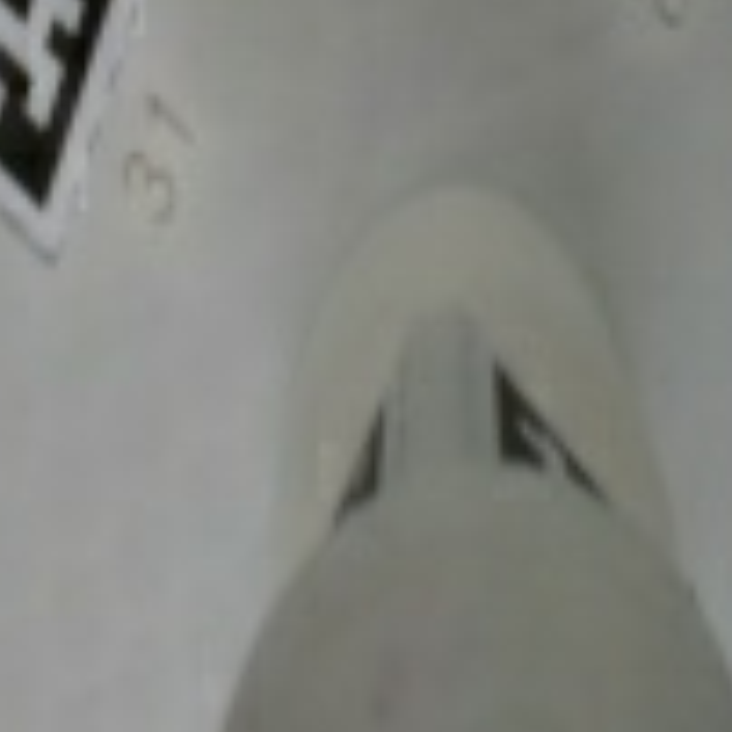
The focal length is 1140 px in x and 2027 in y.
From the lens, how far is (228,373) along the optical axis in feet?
0.454

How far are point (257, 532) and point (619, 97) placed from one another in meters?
0.052

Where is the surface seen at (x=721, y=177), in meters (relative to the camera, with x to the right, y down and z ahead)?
(0.041, -0.012, 0.133)

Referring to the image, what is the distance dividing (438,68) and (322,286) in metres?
0.020

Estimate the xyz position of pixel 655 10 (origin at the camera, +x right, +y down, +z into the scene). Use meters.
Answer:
(0.033, -0.023, 0.130)

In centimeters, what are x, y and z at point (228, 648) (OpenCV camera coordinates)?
(-1.7, 2.0, 14.3)

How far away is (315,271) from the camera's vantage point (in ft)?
0.446

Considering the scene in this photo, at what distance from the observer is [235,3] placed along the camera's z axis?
0.132 m

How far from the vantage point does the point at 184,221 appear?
13.6 cm

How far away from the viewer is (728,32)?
0.427 feet

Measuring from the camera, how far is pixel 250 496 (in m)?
0.140

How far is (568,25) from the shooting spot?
0.429 feet

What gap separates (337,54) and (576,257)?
31 mm

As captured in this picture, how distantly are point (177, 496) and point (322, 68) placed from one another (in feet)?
0.114

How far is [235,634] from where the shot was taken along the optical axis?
0.470 ft

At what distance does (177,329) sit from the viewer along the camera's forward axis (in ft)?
0.452
